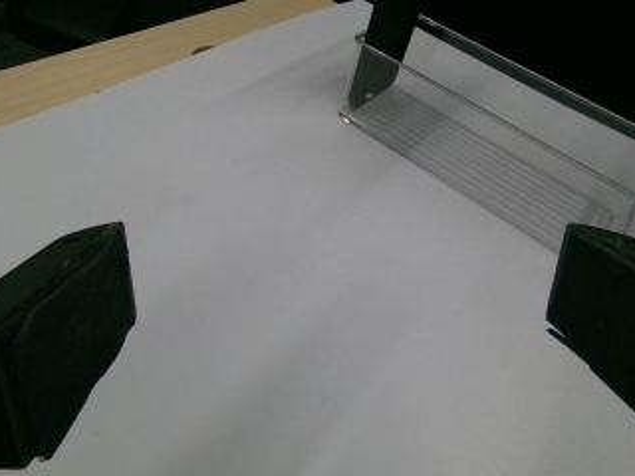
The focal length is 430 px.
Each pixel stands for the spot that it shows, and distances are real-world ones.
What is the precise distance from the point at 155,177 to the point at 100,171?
3.8cm

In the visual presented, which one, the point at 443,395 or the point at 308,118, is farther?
the point at 308,118

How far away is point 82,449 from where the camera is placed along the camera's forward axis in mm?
195

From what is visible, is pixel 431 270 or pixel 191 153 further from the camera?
pixel 191 153

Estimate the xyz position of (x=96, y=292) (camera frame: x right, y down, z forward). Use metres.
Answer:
(-0.039, 0.010, 0.074)

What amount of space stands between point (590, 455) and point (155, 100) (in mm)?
396

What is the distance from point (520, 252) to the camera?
1.097ft

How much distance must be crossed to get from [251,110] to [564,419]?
0.326 meters

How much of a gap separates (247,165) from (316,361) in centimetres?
16.5

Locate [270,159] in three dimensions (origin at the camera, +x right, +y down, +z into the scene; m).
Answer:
(-0.038, -0.063, 0.345)

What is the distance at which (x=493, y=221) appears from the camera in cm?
35.2

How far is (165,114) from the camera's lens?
0.354 metres

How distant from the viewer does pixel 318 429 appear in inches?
8.75

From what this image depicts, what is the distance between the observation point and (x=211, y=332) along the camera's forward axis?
24.4cm

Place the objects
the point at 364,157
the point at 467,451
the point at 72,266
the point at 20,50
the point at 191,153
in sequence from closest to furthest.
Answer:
the point at 72,266, the point at 467,451, the point at 191,153, the point at 364,157, the point at 20,50

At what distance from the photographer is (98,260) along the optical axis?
2.96 inches

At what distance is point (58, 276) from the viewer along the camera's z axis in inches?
2.62

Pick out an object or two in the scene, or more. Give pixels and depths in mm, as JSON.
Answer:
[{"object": "black phone case", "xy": [393, 22], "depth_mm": 356}]
